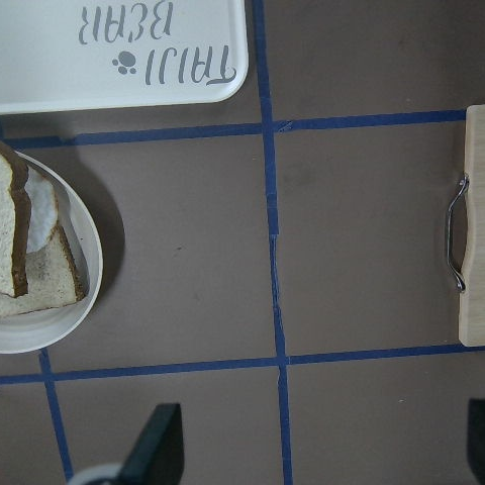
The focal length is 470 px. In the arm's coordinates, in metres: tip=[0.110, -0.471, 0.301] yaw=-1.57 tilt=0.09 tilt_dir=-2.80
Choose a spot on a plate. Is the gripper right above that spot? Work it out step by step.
Plate: at (27, 332)
Going straight down, the gripper lands at: (289, 240)
Gap right in the picture ≈ -0.260 m
Gap up in the picture ≈ -0.082 m
Picture right, in the arm's axes = (cos(yaw), sin(yaw)) = (cos(-1.57), sin(-1.57)) = (0.001, -1.000)
Picture up, in the arm's axes = (-sin(yaw), cos(yaw)) = (1.000, 0.001)
Move = gap right × picture right + gap up × picture up = -0.260 × (0.001, -1.000) + (-0.082) × (1.000, 0.001) = (-0.082, 0.260) m
New position = tip + move = (0.110, -0.471) + (-0.082, 0.260) = (0.028, -0.211) m
Distance to move = √((-0.082)² + 0.260²) = 0.273 m
Lined up (within 0.02 m)? 0.273 ≥ 0.02, so no
